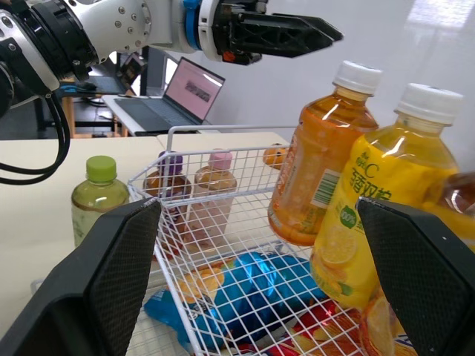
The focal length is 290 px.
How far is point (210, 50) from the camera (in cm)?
27.7
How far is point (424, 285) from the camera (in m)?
0.069
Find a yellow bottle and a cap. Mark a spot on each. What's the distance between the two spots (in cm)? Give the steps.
Yellow bottle: pixel (396, 161), depth: about 17.0 cm
Cap: pixel (433, 104), depth: about 16.4 cm
Offset across the image: about 3.8 cm
Depth offset = 17.0 - 16.4 = 0.6 cm
Total distance = sqrt(offset across the image^2 + depth offset^2) = sqrt(3.8^2 + 0.6^2) = 3.8 cm
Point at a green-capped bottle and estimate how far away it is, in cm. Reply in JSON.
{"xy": [99, 194], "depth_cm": 32.0}
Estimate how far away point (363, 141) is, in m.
0.192
